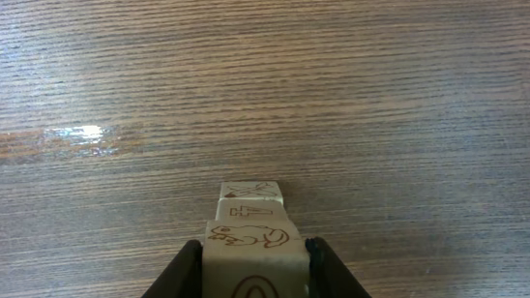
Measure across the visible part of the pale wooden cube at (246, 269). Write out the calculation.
Actual size ≈ 2.8 cm
Edge pixels: (202, 269), (308, 269)
Size in pixels = 308 - 202 = 106 px
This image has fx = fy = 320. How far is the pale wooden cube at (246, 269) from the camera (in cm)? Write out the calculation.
Distance from the camera = focal length · actual size / size in pixels = 320 · 2.8 / 106 = 8.5 cm
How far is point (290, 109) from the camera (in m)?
0.173
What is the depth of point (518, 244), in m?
0.192
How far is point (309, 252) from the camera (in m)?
0.086
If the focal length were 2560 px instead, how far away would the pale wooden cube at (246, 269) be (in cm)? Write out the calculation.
Distance from the camera = focal length · actual size / size in pixels = 2560 · 2.8 / 106 = 67.6 cm
